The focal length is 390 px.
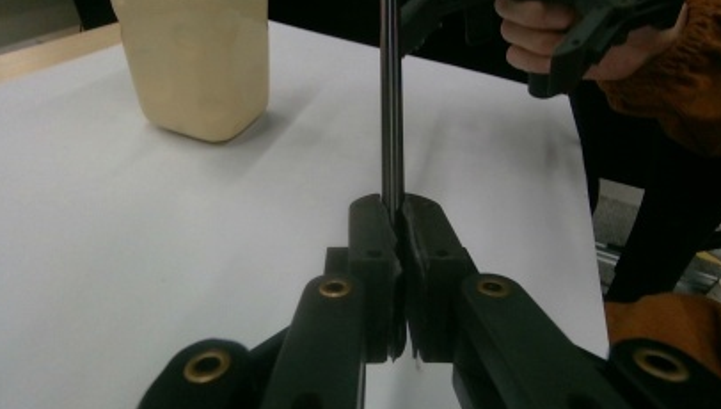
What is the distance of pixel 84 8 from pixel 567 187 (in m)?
1.36

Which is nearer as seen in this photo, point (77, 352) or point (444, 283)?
point (444, 283)

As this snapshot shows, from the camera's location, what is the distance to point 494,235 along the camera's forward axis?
0.26m

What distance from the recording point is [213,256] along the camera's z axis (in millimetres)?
216

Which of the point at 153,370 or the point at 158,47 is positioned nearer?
the point at 153,370

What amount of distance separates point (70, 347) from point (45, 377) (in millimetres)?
14

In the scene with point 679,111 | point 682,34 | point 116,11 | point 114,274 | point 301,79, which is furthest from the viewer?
point 301,79

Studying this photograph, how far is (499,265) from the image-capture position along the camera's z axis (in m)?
0.24

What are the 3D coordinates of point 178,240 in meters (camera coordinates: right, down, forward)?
(-0.106, 0.021, 0.221)

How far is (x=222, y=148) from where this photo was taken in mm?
295

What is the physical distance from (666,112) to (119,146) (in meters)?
0.42

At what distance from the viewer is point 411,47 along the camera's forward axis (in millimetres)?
241

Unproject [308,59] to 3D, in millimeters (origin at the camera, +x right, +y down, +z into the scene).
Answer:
(-62, -171, 450)

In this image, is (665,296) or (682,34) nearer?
(682,34)

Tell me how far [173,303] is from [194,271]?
0.070 feet

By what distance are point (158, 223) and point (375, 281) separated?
19.9 cm

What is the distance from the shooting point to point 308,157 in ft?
0.99

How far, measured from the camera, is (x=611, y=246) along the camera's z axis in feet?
4.30

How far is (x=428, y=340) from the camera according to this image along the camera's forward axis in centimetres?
7.3

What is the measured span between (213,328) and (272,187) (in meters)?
0.11

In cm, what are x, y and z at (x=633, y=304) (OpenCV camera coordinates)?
(21.6, 8.0, 30.6)

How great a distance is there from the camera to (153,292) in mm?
194

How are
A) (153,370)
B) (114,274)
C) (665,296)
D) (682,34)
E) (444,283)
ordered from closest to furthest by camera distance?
(444,283)
(153,370)
(114,274)
(682,34)
(665,296)
